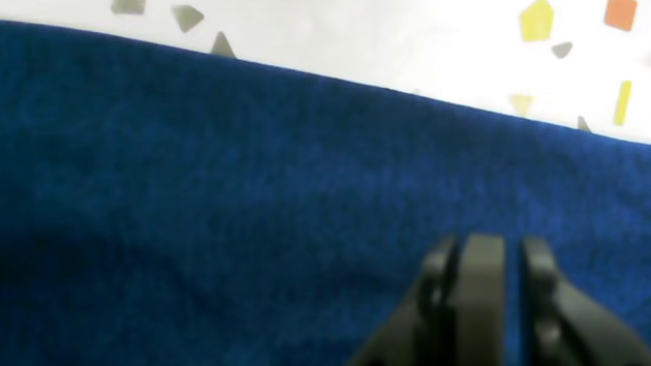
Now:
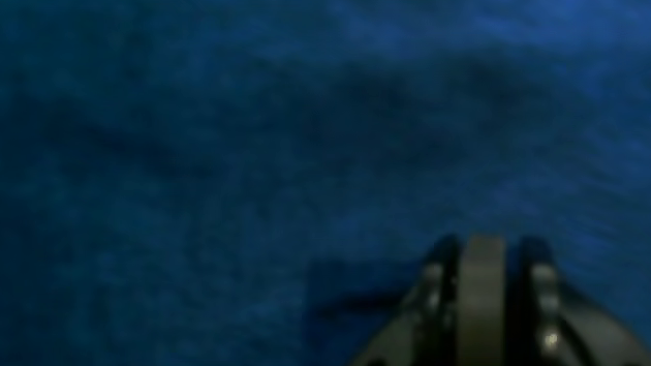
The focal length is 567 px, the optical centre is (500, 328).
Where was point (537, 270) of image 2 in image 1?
on the gripper
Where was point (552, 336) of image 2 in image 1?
on the gripper
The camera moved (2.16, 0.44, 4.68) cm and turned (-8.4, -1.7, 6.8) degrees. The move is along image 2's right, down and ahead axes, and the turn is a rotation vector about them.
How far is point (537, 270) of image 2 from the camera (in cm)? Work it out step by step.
Match in image 1: it moves with the camera, so can't triangulate
Depth ≈ 9.9 cm
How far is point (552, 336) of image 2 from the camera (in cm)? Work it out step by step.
Match in image 1: it moves with the camera, so can't triangulate
Depth ≈ 9.0 cm
